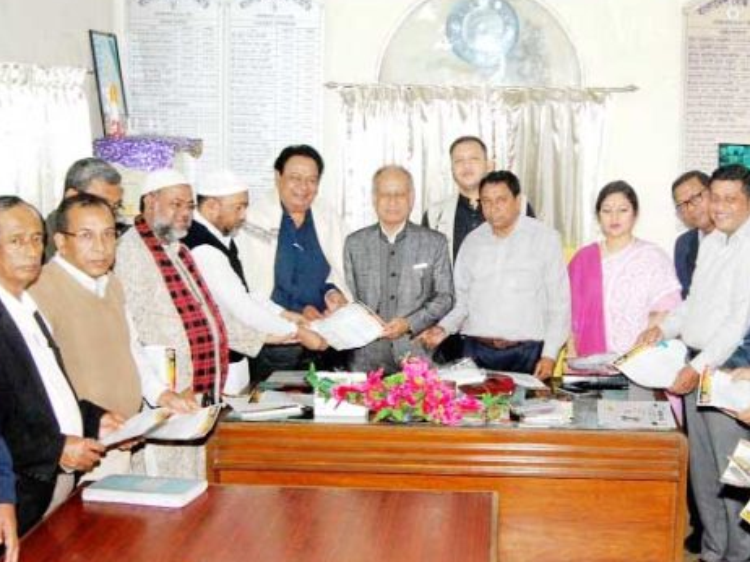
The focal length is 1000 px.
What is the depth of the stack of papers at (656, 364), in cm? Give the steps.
Edge pixels: (615, 368), (687, 351)
Actual span ≈ 31.0 cm
Span in the image = sqrt((687 - 615)^2 + (368 - 351)^2) = 74 px
Depth = focal length * actual span / span in the image = 1000 * 31.0 / 74 = 418.9 cm
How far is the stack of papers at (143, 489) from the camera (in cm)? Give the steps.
Edge pixels: (84, 487), (202, 495)
Actual span ≈ 36.6 cm
Span in the image = sqrt((202 - 84)^2 + (495 - 487)^2) = 118 px
Depth = focal length * actual span / span in the image = 1000 * 36.6 / 118 = 310.2 cm
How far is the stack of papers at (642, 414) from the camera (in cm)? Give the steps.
Edge pixels: (596, 415), (675, 417)
Actual span ≈ 31.7 cm
Span in the image = sqrt((675 - 596)^2 + (417 - 415)^2) = 79 px
Depth = focal length * actual span / span in the image = 1000 * 31.7 / 79 = 401.3 cm
